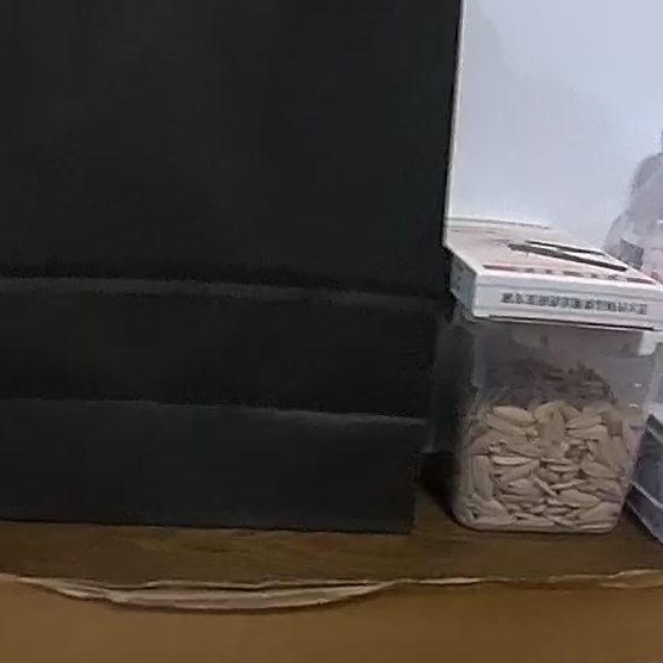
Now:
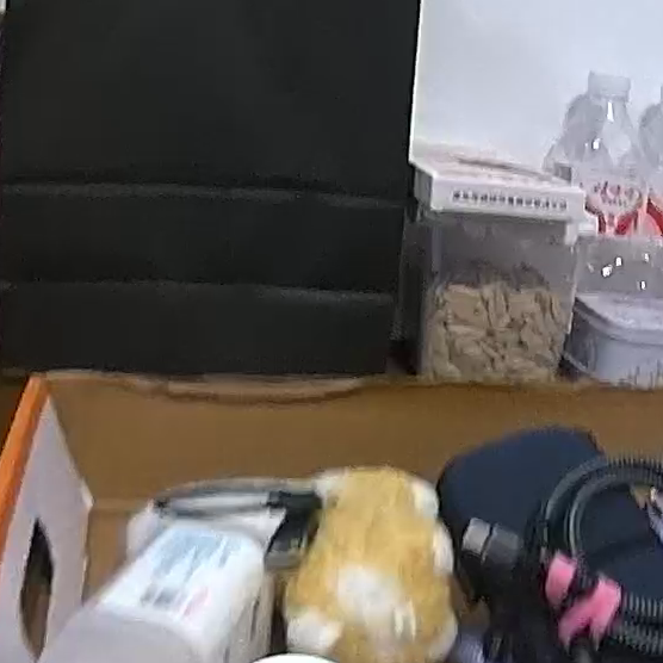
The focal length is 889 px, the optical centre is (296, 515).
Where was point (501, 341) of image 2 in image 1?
[557, 473]
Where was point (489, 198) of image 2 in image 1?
[549, 301]
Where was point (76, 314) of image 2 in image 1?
[30, 439]
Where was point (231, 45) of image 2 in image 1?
[216, 99]
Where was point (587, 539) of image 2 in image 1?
out of view
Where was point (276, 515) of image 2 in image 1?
out of view
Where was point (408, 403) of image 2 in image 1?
[439, 610]
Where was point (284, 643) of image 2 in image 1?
out of view
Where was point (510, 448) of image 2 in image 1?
out of view
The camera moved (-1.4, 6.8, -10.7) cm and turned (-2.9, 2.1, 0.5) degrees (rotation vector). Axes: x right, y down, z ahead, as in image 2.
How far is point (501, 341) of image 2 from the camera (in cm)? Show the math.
In image 1: (557, 473)
Lens distortion: too large to triangulate
Depth by eye ≈ 56.5 cm
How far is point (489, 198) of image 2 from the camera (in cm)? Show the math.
In image 1: (549, 301)
Lens distortion: too large to triangulate
Depth by eye ≈ 48.0 cm
